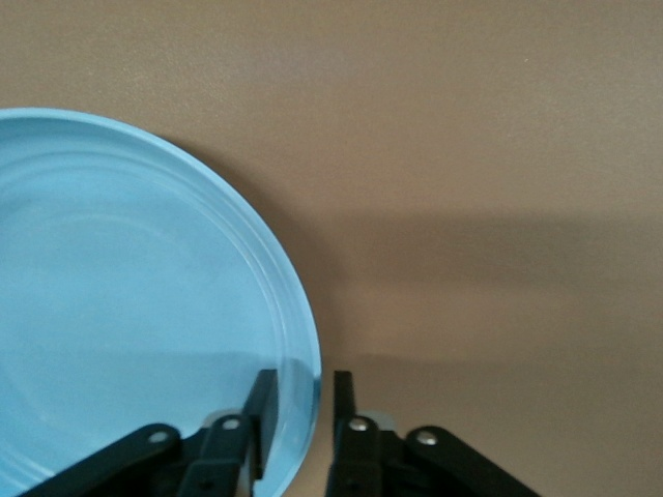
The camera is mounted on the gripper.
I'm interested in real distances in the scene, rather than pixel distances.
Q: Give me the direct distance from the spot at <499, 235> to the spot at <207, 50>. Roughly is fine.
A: 0.14 metres.
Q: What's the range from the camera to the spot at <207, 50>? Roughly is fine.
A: 0.16 metres.
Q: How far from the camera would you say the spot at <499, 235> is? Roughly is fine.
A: 0.17 metres.
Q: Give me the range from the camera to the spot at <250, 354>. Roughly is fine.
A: 0.18 metres.
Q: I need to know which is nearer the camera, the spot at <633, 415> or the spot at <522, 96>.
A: The spot at <522, 96>.
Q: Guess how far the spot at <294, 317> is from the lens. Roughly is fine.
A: 0.17 metres.
